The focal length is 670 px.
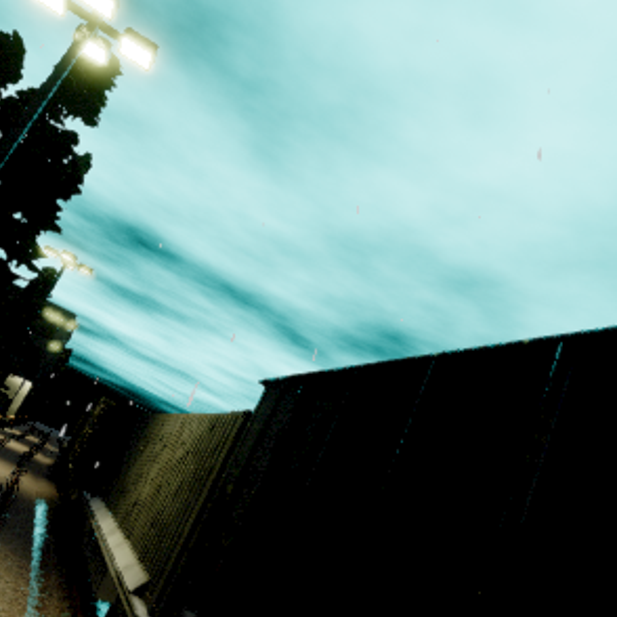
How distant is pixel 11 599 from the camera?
40.1 ft

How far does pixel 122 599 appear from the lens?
8.86 meters

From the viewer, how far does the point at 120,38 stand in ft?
41.8

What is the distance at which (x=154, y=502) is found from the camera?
37.6ft

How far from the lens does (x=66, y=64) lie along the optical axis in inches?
489

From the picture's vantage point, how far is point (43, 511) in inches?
971

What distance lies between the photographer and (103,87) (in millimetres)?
31967

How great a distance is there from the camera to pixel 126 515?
13.1 metres

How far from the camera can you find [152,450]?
47.1ft
